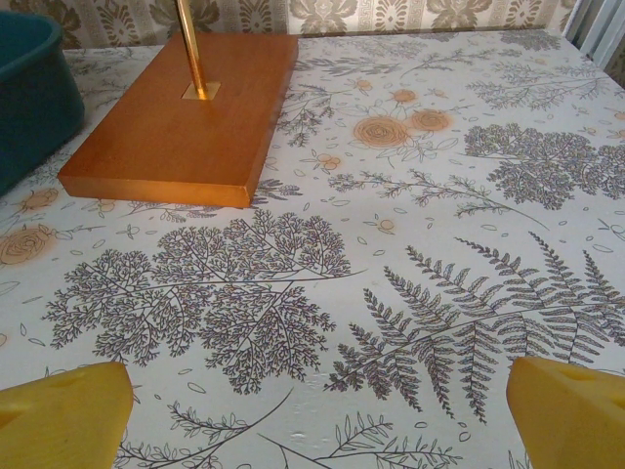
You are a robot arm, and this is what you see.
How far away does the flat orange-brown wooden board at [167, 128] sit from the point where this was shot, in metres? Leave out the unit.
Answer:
0.262
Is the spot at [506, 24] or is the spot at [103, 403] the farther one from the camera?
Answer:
spot at [506, 24]
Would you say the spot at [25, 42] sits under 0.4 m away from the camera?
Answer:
Yes
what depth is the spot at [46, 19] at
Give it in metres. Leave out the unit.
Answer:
0.268
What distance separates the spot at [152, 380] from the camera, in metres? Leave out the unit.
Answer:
0.166
